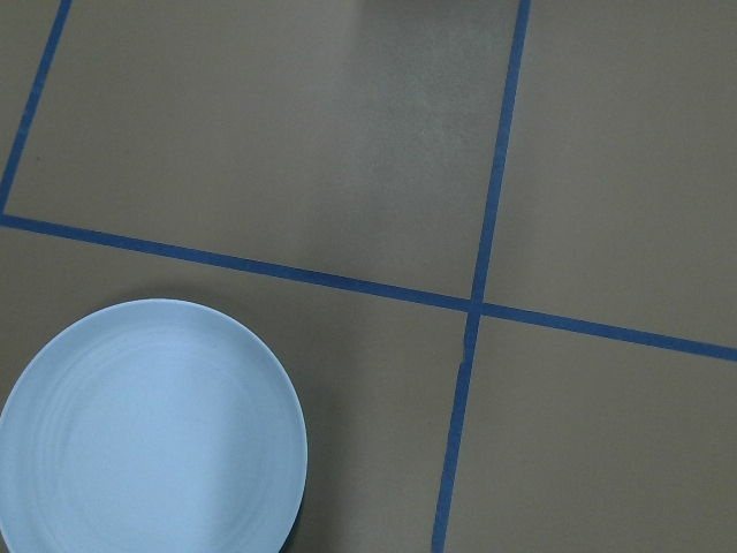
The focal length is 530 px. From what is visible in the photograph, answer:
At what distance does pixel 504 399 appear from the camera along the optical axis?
0.416m

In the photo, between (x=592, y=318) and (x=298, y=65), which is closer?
(x=592, y=318)

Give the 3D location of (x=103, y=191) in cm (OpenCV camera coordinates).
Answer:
(-22.4, -7.0, 44.7)

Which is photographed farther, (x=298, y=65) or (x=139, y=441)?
(x=298, y=65)

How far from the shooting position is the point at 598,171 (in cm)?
45.0

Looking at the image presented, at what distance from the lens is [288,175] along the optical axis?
449 mm

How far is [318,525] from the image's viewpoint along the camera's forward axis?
402 millimetres

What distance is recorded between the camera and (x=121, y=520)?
39.8 cm

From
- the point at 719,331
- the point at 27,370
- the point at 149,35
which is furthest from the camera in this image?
the point at 149,35

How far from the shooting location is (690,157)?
0.452 metres

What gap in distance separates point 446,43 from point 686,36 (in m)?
0.216

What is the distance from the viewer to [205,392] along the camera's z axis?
41.5 centimetres

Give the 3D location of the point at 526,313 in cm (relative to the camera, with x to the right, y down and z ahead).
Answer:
(12.6, 3.1, 42.7)

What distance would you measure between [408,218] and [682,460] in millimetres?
284

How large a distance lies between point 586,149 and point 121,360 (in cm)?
41.8

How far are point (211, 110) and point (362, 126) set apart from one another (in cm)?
13.1

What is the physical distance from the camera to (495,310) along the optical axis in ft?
1.405

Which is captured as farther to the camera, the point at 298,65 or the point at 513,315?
the point at 298,65

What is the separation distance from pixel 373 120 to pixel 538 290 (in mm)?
199

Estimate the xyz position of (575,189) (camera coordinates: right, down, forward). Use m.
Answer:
(0.172, -0.072, 0.447)

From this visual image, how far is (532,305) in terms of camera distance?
0.429 meters

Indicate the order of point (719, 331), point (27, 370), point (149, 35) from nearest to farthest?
point (27, 370)
point (719, 331)
point (149, 35)

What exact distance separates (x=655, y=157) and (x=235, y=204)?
358mm
